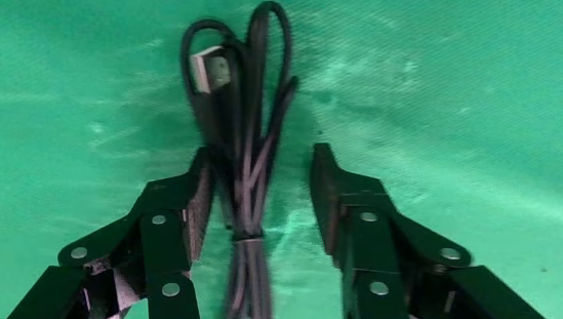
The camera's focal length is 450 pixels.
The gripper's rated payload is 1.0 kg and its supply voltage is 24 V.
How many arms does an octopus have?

Eight arms

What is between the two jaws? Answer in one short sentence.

A bundled black cable is between the two jaws.

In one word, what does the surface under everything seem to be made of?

Fabric

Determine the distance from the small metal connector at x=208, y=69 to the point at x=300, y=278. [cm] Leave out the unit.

9.3

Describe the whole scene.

A bundled black cable with a metal USB plug lies on a green cloth-like surface. Two black gripper jaws reach in from the bottom of the view, one on each side of the cable.

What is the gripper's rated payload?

1.0 kg

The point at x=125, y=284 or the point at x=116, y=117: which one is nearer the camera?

point at x=125, y=284

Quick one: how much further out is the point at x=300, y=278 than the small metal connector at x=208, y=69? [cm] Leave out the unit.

4.3

